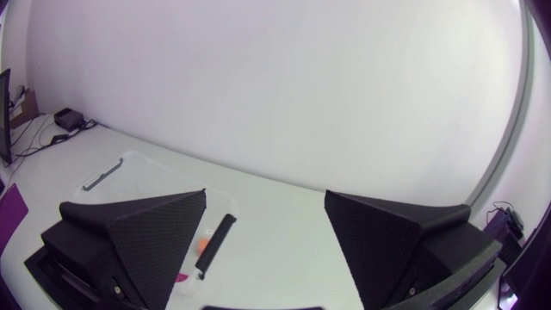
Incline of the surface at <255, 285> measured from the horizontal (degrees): 0
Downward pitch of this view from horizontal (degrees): 33
